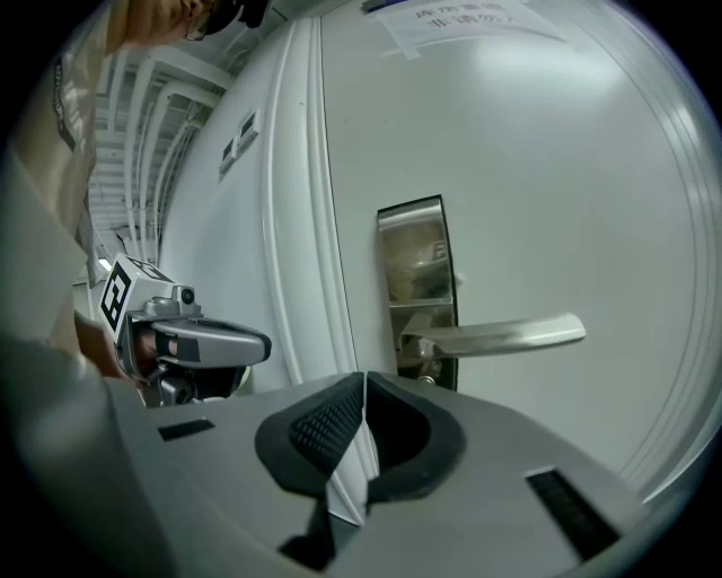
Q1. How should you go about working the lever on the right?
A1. Grip it and press down gently.

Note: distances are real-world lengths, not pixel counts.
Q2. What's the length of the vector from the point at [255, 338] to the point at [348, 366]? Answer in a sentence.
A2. In the real scene, the point at [255, 338] and the point at [348, 366] are separated by 13.9 cm, point to point.

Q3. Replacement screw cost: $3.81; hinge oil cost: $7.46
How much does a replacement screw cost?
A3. $3.81

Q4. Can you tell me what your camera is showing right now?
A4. A fisheye view past a grey gripper with black fingertips shows a pale door with a metal handle, while a person on the left holds another gripper device.

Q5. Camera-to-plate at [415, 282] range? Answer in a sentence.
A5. Relative to the camera, the plate at [415, 282] sits at a depth of 16.4 cm.

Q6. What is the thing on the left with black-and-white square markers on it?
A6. It is a handheld gripper device with a marker cube mounted on it.

